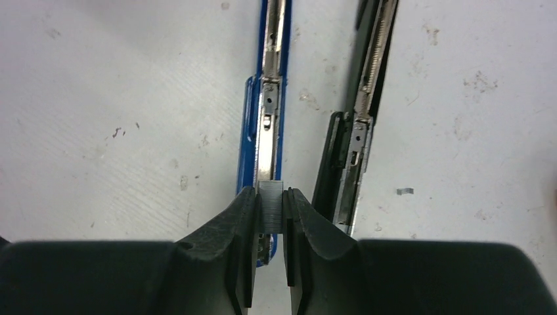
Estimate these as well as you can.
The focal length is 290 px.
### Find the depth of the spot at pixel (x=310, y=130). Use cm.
24.2

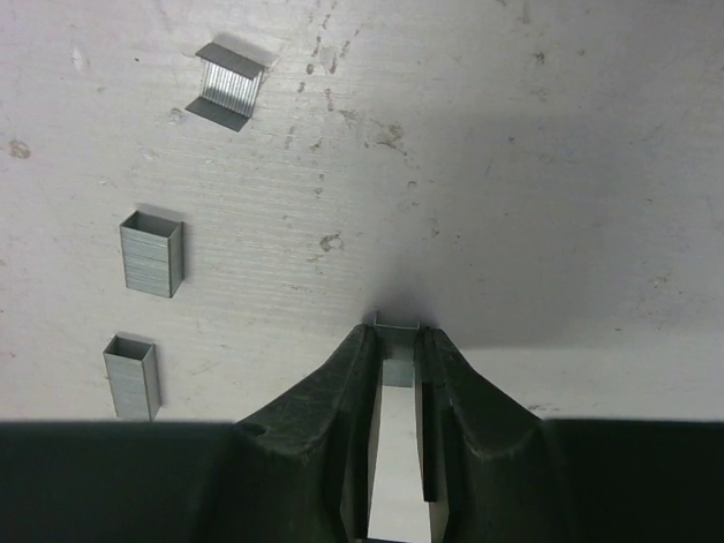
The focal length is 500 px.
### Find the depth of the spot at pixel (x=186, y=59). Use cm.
10.6

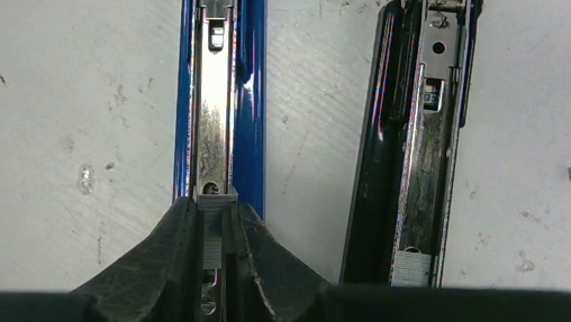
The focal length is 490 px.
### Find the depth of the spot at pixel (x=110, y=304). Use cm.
7.0

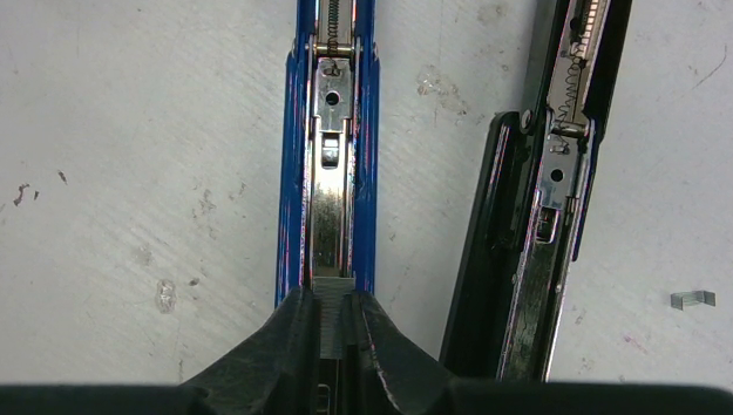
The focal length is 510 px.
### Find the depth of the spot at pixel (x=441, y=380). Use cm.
8.1

